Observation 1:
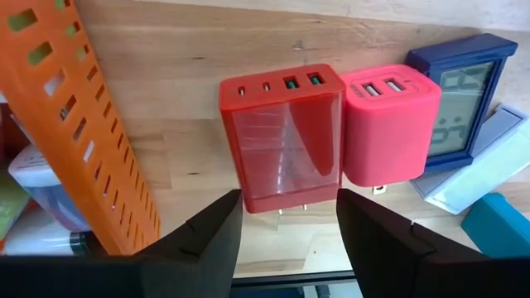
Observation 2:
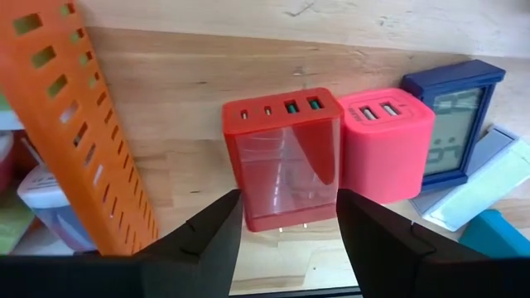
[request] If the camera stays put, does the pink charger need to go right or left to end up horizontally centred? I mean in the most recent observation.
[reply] left
